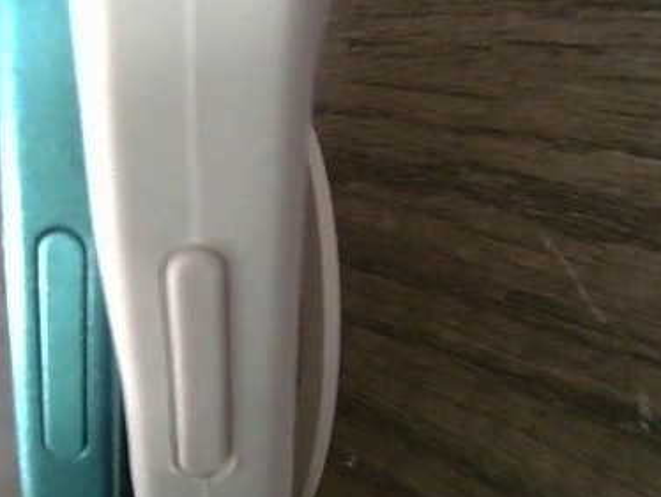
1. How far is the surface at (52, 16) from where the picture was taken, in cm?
4.0 centimeters
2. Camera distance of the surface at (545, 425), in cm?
9.0 centimeters
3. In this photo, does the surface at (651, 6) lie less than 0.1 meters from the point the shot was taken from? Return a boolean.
True
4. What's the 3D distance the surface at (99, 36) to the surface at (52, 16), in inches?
0.3 inches
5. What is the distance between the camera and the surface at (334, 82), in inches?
4.2 inches
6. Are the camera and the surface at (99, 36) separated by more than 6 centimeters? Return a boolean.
False
